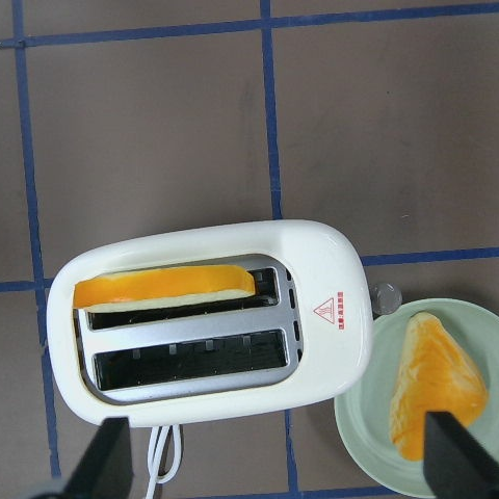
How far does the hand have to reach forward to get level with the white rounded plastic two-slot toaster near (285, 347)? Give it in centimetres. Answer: 16.6 cm.
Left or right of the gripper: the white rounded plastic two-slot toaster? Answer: Right.
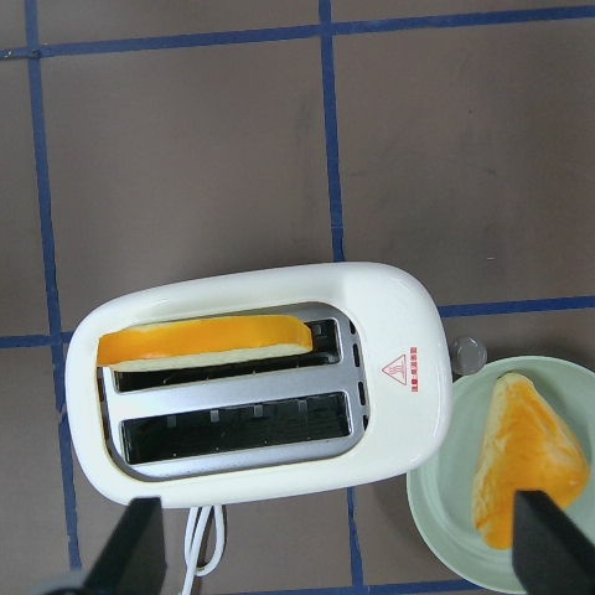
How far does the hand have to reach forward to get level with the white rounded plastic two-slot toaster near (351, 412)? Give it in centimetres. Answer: 16.6 cm.
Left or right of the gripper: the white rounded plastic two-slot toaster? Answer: Right.
